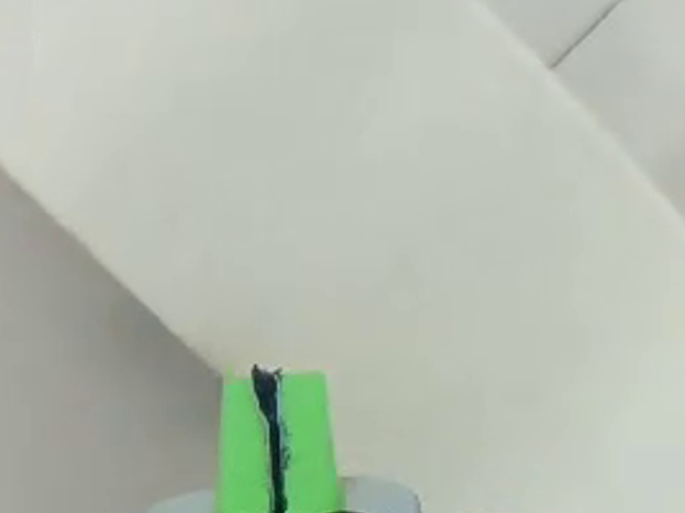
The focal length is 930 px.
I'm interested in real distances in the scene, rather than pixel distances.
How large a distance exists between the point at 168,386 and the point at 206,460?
39 mm

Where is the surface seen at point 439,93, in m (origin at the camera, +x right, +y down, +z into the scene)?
(0.028, -0.045, 0.255)

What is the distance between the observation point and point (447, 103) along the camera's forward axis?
0.838ft

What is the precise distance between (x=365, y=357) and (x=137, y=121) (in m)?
0.084

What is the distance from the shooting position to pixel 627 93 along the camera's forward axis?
0.364 meters

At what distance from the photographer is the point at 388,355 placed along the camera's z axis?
0.243 meters

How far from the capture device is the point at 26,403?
15.48 inches

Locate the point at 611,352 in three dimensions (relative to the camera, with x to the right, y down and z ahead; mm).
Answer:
(80, 29, 269)

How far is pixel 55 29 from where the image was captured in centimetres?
22.0

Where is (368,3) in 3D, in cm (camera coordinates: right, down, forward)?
(0.8, -6.9, 25.1)

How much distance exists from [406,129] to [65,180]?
0.092 meters

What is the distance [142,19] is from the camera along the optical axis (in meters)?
0.228

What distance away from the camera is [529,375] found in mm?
258

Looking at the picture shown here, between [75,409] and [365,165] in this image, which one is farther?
[75,409]

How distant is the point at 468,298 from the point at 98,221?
101 millimetres

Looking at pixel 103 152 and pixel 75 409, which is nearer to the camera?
pixel 103 152

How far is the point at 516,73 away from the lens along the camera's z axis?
0.264 m

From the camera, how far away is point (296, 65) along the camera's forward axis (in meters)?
0.242

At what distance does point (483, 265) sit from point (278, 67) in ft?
0.255

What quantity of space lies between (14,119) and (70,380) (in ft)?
0.657
